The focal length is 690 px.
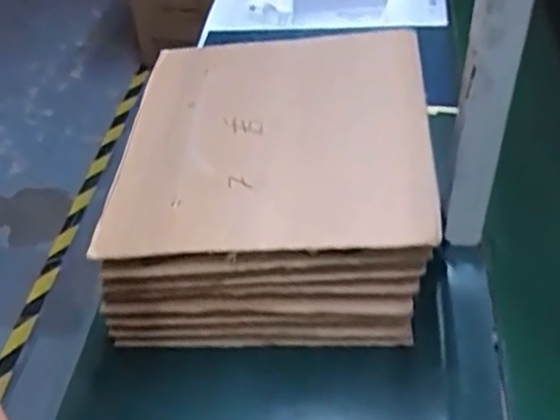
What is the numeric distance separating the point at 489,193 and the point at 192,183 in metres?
0.294

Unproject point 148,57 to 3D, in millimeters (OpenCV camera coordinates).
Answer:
(-471, -549, 2532)

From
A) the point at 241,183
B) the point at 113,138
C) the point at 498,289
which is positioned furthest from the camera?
the point at 113,138

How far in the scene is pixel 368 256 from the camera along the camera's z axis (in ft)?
1.869

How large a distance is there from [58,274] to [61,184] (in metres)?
0.366

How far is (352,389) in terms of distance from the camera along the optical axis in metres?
0.658

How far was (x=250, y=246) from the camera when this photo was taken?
586 mm

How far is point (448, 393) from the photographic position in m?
0.627

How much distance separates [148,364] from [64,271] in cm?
114.6

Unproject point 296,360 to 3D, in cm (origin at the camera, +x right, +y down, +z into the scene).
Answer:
(1.7, 15.2, 68.4)

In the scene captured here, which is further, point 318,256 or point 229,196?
point 229,196

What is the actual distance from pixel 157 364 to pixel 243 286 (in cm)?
13.8

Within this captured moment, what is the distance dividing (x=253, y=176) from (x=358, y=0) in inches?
22.99

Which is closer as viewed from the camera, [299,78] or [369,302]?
[369,302]

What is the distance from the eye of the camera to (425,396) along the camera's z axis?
634mm

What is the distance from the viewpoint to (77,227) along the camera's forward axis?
5.998 ft

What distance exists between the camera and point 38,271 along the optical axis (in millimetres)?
1831

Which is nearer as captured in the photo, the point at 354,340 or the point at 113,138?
the point at 354,340

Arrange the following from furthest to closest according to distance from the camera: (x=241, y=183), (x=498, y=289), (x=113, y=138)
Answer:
(x=113, y=138), (x=498, y=289), (x=241, y=183)

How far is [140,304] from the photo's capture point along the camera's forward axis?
25.61 inches

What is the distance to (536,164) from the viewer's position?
0.681m

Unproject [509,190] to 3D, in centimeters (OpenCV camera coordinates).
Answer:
(23.3, -2.0, 69.0)

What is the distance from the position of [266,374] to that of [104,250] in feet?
0.656
